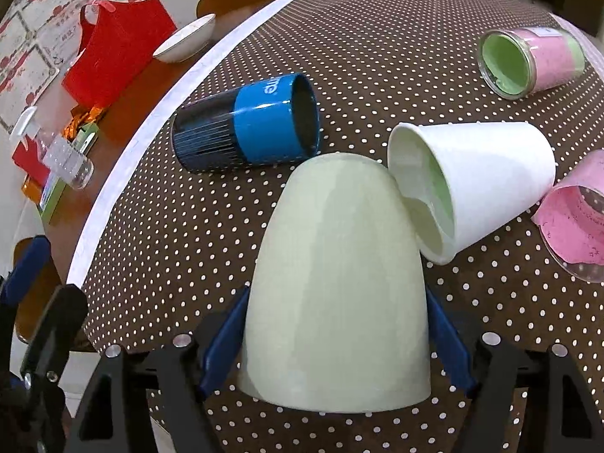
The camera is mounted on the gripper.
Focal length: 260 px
Query: Exceeds 100 millimetres in width: the pale green cup at (x=340, y=280)?
Result: no
Query: Compute the depth of the pale green cup at (x=340, y=280) in camera coordinates. A rough figure will do. Spell it out.
Result: seventy-nine millimetres
Query: I'd like the distance from the camera to the white cup at (x=471, y=183). A rough figure will do. Spell it out.
Result: ninety-two millimetres
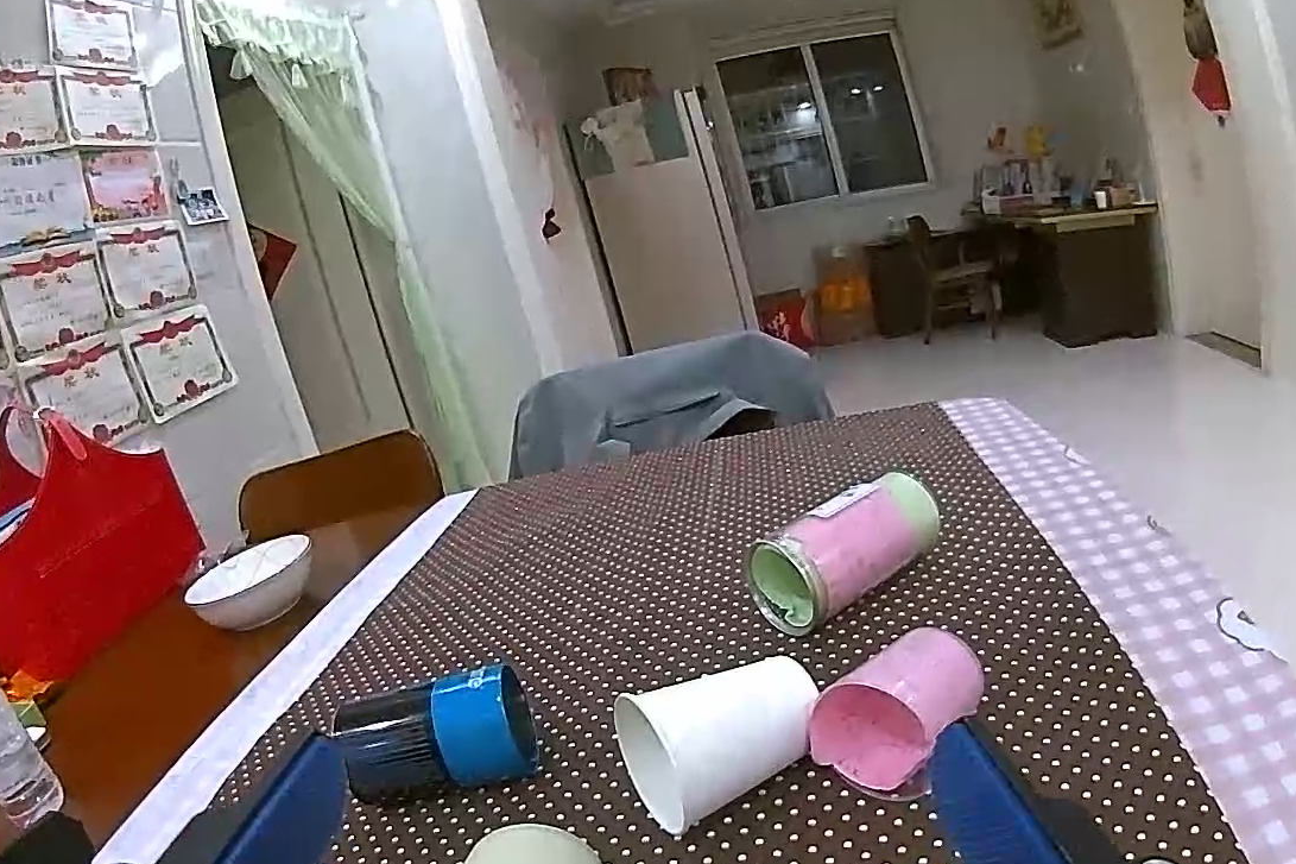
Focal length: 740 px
Query: Compute the depth of the white paper cup at (x=713, y=740) in camera coordinates. A rough figure will do. Spell it out.
Result: three hundred sixteen millimetres
Query: I'd like the distance from the camera to the pink cup at (x=897, y=711). A rough figure will do. Spell it out.
Result: three hundred twenty-one millimetres
